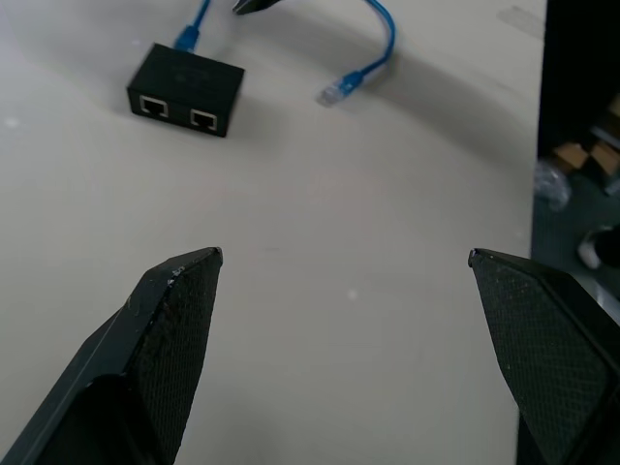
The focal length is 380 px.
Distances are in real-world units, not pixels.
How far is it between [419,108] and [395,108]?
0.81 inches

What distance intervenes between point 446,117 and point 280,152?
13.6cm

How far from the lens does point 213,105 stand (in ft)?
0.625

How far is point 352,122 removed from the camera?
0.782 feet

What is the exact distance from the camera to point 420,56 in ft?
0.995

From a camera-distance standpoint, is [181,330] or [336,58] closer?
[181,330]

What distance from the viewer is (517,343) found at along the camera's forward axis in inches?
3.10

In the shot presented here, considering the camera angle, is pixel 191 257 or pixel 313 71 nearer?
pixel 191 257

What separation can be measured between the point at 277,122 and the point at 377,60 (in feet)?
0.370

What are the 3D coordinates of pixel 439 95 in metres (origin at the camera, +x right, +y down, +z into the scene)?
(0.097, -0.105, 0.285)

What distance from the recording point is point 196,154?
0.191 metres

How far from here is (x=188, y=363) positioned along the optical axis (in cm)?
7.5

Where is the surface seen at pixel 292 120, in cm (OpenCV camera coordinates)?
(-1.0, -6.7, 22.4)

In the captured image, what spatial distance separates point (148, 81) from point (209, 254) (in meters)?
0.136

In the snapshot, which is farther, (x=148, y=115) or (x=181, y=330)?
(x=148, y=115)

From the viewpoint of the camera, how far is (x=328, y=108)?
0.239 meters

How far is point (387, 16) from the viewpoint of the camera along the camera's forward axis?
12.17 inches

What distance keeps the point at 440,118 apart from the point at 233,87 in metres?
0.149

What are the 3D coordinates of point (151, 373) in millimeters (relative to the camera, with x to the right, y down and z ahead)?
(-25, 22, 61)

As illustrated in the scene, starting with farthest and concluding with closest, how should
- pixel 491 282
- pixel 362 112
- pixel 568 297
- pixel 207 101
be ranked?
pixel 362 112, pixel 207 101, pixel 491 282, pixel 568 297

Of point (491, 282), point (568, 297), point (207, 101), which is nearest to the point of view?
point (568, 297)

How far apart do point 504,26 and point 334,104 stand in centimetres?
26.7

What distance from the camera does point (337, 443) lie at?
0.116 meters
